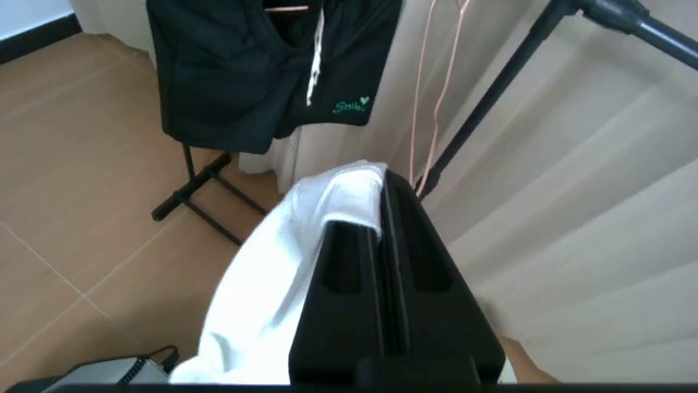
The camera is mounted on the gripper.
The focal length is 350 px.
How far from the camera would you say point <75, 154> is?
1.414 m.
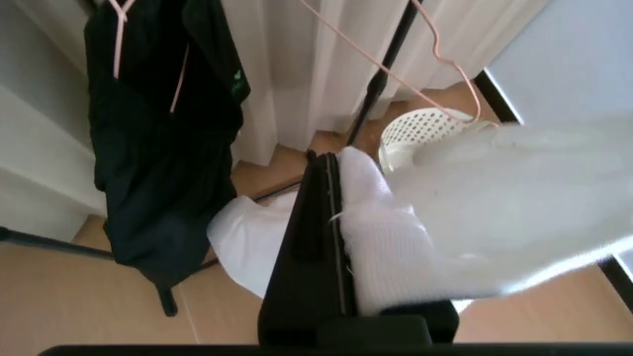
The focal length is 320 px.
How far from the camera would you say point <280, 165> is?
1.467 m.
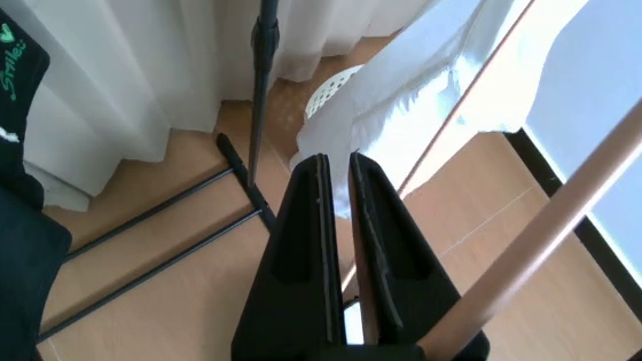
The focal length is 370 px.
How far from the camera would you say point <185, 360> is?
1.077 m.
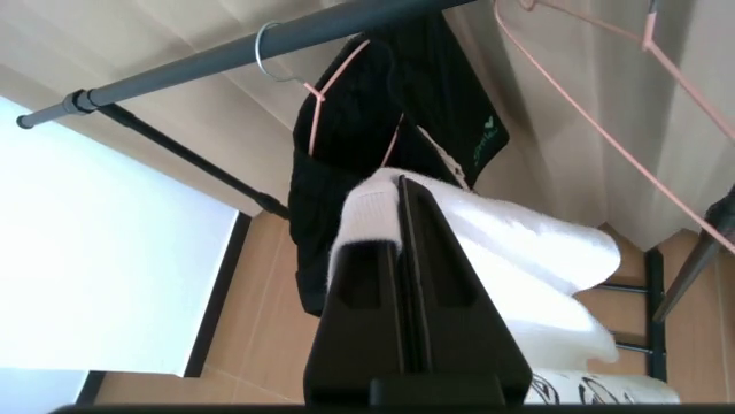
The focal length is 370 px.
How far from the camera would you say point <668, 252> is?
1.115 m.
